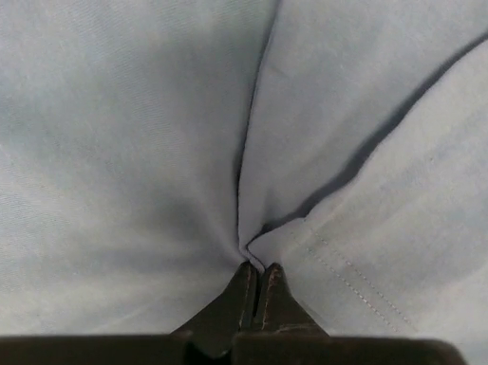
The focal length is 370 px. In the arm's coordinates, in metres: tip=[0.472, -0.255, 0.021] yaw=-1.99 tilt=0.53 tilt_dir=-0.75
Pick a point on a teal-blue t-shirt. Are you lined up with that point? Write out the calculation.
Teal-blue t-shirt: pixel (123, 143)
Where the gripper would land: (263, 272)
Gap right in the image ≈ -0.045 m
Gap up in the image ≈ 0.053 m
Image right, in the arm's axes = (cos(yaw), sin(yaw)) = (cos(-1.99), sin(-1.99)) = (-0.407, -0.913)
Image up, in the arm's axes = (-sin(yaw), cos(yaw)) = (0.913, -0.407)
Move = gap right · image right + gap up · image up = -0.045 · (-0.407, -0.913) + 0.053 · (0.913, -0.407) = (0.067, 0.020) m
Target = tip + move = (0.472, -0.255) + (0.067, 0.020) = (0.539, -0.235) m
Distance to move = √(0.067² + 0.020²) = 0.070 m
Lined up (within 0.02 m)? 0.070 ≥ 0.02, so no
